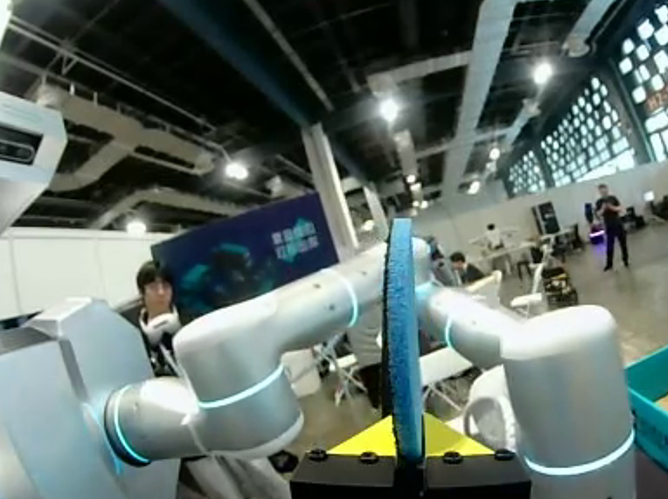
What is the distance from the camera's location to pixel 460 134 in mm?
6874

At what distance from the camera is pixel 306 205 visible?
79.37 inches

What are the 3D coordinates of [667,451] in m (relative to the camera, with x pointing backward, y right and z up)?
(-0.372, 0.582, -0.363)

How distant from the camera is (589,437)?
18.6 centimetres

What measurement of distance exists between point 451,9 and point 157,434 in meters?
5.862

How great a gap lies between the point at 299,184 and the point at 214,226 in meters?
5.819

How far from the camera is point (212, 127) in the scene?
595.4 cm

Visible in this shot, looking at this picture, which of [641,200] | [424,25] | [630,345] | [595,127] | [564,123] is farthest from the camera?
[564,123]

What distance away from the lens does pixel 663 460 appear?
1.251 ft

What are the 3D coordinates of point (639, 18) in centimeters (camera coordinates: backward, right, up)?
(-406.5, 536.1, 476.8)

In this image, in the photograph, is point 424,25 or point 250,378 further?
point 424,25

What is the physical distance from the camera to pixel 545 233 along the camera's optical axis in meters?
6.228

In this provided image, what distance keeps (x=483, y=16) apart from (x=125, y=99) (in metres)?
5.306

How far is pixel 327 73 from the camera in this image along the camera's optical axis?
5635mm

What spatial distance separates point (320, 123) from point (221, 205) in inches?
99.24

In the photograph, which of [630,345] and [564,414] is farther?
[630,345]

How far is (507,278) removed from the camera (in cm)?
597.2

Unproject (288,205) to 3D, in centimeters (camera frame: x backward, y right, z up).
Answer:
(-200.9, -25.3, 24.4)

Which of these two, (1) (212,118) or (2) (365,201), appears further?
(2) (365,201)

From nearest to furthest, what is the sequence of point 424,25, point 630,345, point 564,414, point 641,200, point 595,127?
point 564,414
point 630,345
point 424,25
point 641,200
point 595,127

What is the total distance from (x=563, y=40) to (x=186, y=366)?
758.5cm

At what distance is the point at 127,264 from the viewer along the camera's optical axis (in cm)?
326.9

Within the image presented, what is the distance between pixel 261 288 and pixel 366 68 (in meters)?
5.005
